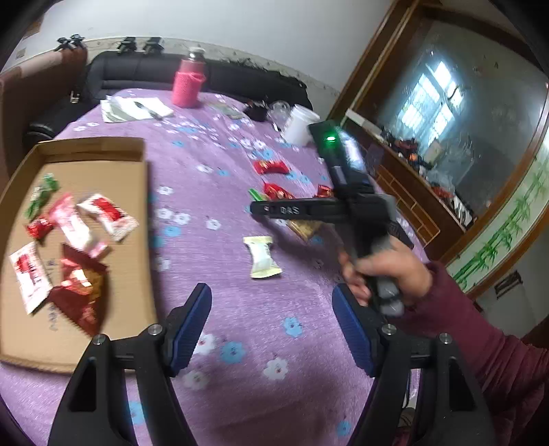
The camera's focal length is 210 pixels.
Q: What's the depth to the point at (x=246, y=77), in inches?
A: 48.4 inches
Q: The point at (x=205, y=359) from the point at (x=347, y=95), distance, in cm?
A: 193.4 centimetres
